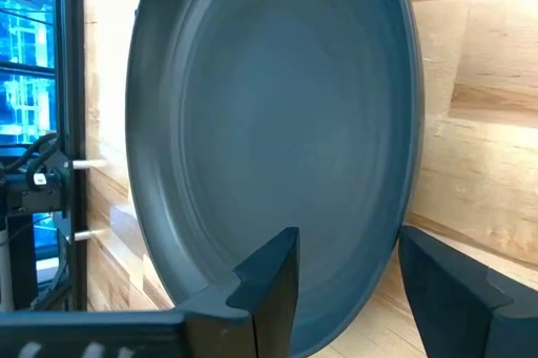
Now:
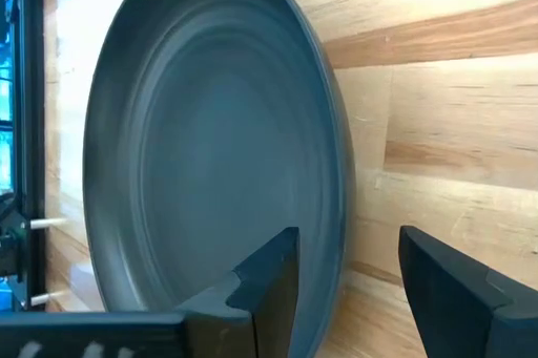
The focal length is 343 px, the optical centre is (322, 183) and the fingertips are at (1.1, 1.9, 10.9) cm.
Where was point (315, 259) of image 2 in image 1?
[362, 219]
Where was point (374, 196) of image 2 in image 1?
[434, 144]
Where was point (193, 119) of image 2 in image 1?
[238, 59]
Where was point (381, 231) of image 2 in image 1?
[441, 182]
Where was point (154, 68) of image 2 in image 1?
[199, 3]
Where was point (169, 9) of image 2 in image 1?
out of view
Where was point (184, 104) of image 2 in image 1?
[229, 43]
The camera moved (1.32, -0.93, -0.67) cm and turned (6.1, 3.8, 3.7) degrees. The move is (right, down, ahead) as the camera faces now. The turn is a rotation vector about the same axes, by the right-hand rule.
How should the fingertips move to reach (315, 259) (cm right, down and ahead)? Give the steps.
Match in image 1: (362, 219)
Lens distortion: small
With the camera's turn undone = (362, 219) rotated by (-6.1, -3.8, -3.7) degrees = (343, 254)
Shift in x = 343 - 315 = 28 px
Pixels from centre = 343 - 322 = 21 px
Depth = (focal length × move right - pixels from centre × move ahead) / shift = (343 × 1.32 - 21 × (-0.67)) / 28 = (452.76 - (-14.07)) / 28 = 466.83 / 28 = 16.7 cm
Right of the camera = (x - centre x) × depth / focal length = (315 - 322) × 16.7 / 343 = -0.3 cm
Down from the camera = (y - centre y) × depth / focal length = (259 - 183) × 16.7 / 343 = 3.7 cm
From the fingertips = (right, down, depth) - fingertips = (-0.3, 3.7, 16.7) - (1.1, 1.9, 10.9) = (-1.4, 1.8, 5.8) cm
Between the fingers? no
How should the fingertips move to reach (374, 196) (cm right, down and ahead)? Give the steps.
Match in image 1: (434, 144)
Lens distortion: small
With the camera's turn undone = (434, 144) rotated by (-6.1, -3.8, -3.7) degrees = (407, 175)
Shift in x = 407 - 374 = 33 px
Pixels from centre = 407 - 322 = 85 px
Depth = (focal length × move right - pixels from centre × move ahead) / shift = (343 × 1.32 - 85 × (-0.67)) / 33 = (452.76 - (-56.95)) / 33 = 509.71 / 33 = 15.4 cm
Right of the camera = (x - centre x) × depth / focal length = (374 - 322) × 15.4 / 343 = 2.3 cm
Down from the camera = (y - centre y) × depth / focal length = (196 - 183) × 15.4 / 343 = 0.6 cm
From the fingertips = (right, down, depth) - fingertips = (2.3, 0.6, 15.4) - (1.1, 1.9, 10.9) = (1.2, -1.3, 4.5) cm
Between the fingers? no
